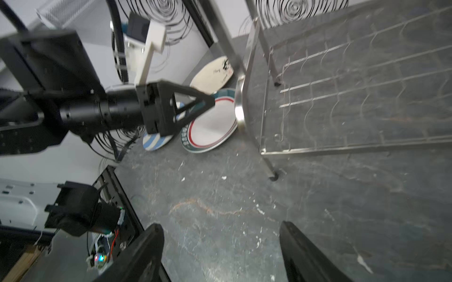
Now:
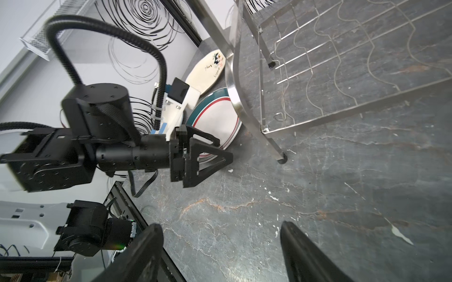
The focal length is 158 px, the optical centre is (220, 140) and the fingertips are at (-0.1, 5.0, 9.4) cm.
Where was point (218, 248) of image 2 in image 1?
[202, 248]
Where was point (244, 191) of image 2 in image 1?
[234, 199]
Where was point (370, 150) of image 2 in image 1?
[351, 184]
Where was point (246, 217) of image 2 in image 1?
[232, 225]
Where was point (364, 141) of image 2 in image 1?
[348, 175]
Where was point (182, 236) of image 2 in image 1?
[169, 232]
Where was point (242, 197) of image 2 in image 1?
[231, 205]
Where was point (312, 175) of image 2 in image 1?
[298, 197]
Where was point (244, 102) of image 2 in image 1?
[246, 116]
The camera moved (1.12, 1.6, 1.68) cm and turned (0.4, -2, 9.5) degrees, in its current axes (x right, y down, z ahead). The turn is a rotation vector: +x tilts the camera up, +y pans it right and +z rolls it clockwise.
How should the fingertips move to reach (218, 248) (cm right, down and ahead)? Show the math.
In image 1: (202, 248)
Lens distortion: small
Without the rotation = (202, 248) rotated by (-0.4, 2, -9.5) degrees = (226, 251)
Shift in x = 226 − 218 = 8 px, too small to triangulate
Estimated depth ≈ 25.4 cm
Right of the camera ≈ -0.4 cm
Down from the camera ≈ 16.3 cm
From the fingertips = (right, down, depth) − fingertips = (-0.4, 16.3, 25.4) − (-0.1, 5.0, 9.4) = (-0.3, 11.3, 16.0) cm
Between the fingers? no
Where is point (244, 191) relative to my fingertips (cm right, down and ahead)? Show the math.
In image 1: (234, 199)
Lens distortion: small
Without the rotation = (234, 199) rotated by (-0.4, 2, -9.5) degrees = (249, 197)
Shift in y = 197 − 191 = 6 px, too small to triangulate
Estimated depth ≈ 27.0 cm
Right of the camera ≈ 4.1 cm
Down from the camera ≈ 8.2 cm
From the fingertips = (right, down, depth) − fingertips = (4.1, 8.2, 27.0) − (-0.1, 5.0, 9.4) = (4.2, 3.2, 17.6) cm
Between the fingers? no
